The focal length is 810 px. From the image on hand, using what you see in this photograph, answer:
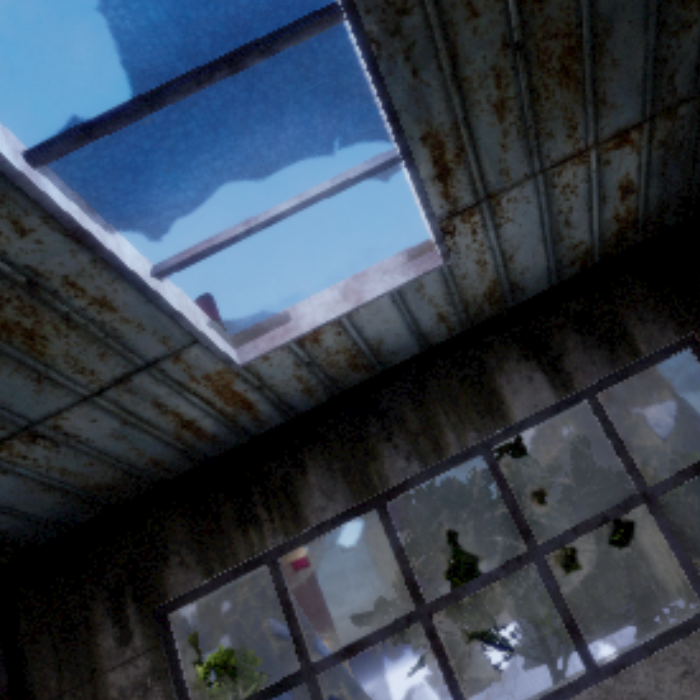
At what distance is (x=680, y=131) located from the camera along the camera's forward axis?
637 cm

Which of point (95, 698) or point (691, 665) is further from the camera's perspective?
point (95, 698)

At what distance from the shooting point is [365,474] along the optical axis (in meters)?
8.06

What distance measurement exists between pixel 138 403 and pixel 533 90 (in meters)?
4.00

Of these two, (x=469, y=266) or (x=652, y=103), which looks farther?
(x=469, y=266)

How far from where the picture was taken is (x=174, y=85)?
4.21 m

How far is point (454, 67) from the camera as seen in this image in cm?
472

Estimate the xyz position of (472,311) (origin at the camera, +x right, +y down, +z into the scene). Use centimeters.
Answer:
(119, -41, 786)

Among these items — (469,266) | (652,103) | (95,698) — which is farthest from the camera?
(95,698)

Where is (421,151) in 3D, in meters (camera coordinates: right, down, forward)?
(0.49, -1.35, 5.34)

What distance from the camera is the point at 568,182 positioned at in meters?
6.42

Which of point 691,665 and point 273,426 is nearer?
point 691,665

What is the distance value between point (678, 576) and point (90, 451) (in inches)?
951

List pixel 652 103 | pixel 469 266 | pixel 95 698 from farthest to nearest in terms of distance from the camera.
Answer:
pixel 95 698, pixel 469 266, pixel 652 103

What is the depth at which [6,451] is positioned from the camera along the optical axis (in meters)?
6.81

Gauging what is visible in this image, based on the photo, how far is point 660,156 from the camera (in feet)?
21.7

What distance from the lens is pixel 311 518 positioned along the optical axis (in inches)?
318

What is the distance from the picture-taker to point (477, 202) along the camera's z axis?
6.17m

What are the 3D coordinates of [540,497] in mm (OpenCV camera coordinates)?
(5618, 4035, 24776)

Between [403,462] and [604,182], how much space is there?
10.5 feet

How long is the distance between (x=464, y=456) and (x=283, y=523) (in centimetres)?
178

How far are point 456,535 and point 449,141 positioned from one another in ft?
67.2

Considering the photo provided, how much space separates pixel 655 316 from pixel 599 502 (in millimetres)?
18755
